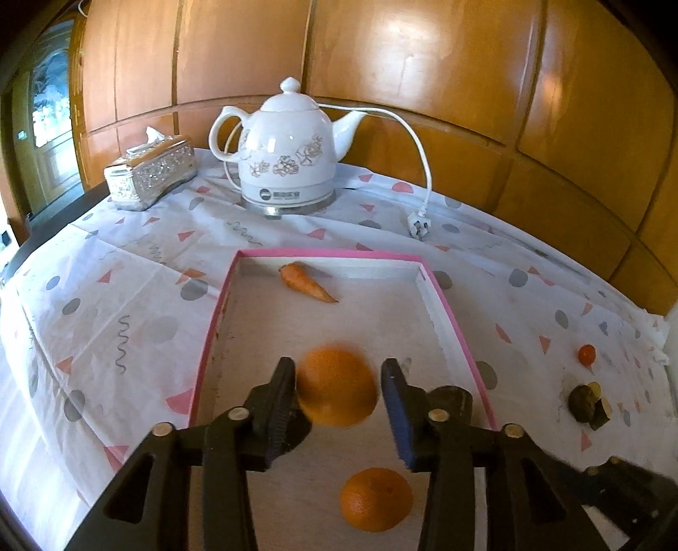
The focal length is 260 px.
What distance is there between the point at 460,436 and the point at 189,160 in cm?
58.2

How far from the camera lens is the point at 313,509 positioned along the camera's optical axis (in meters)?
0.115

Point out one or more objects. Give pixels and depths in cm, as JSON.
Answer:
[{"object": "blurred orange", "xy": [337, 386], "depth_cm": 9.3}, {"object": "carrot", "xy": [307, 283], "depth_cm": 23.2}, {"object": "pink-rimmed tray", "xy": [445, 314], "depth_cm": 20.8}, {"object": "white electric kettle", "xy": [286, 163], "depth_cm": 30.0}, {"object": "silver tissue box", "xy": [151, 172], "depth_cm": 33.5}]

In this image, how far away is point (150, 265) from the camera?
0.252 metres

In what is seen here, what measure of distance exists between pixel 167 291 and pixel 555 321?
1.596 feet

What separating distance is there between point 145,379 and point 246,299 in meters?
0.116

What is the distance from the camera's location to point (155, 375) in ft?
0.532

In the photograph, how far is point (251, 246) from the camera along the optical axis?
284mm

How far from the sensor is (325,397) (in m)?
0.092

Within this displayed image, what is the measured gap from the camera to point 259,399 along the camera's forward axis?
88 millimetres

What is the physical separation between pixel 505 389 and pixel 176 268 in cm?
35.8

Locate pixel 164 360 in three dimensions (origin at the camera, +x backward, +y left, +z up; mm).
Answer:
(-173, 141, -54)

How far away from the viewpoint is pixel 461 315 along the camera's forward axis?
24.5 cm

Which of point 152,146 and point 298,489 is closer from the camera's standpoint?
point 298,489

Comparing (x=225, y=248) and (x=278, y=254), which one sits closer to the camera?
(x=278, y=254)

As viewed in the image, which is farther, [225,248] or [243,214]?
[243,214]

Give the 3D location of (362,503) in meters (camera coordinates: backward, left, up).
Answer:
(-0.097, -0.012, -0.102)

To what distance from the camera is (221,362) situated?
178mm
